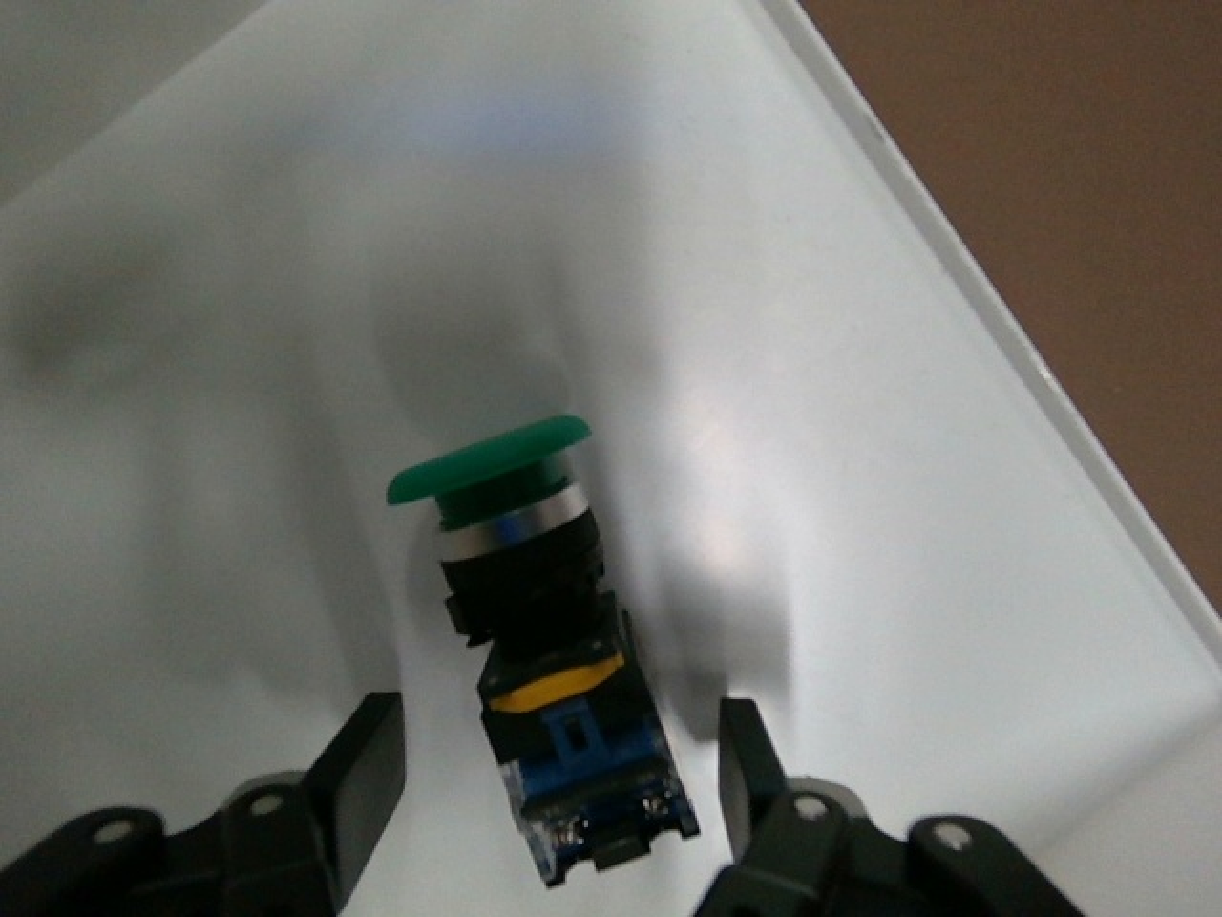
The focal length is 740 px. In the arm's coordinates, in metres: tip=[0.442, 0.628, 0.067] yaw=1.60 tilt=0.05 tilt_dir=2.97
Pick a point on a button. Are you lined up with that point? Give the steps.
Button: pixel (526, 574)
Spot straight below the gripper: (567, 730)
Gap right in the picture ≈ -0.005 m
Gap up in the picture ≈ 0.043 m
Picture right, in the arm's axes = (cos(yaw), sin(yaw)) = (cos(1.60), sin(1.60)) = (-0.029, 1.000)
Picture up, in the arm's axes = (-sin(yaw), cos(yaw)) = (-1.000, -0.029)
Move = gap right × picture right + gap up × picture up = -0.005 × (-0.029, 1.000) + 0.043 × (-1.000, -0.029) = (-0.043, -0.006) m
New position = tip + move = (0.442, 0.628) + (-0.043, -0.006) = (0.399, 0.622) m
Length of the move = √((-0.043)² + (-0.006)²) = 0.043 m
Lined up (within 0.02 m)? 0.043 ≥ 0.02, so no
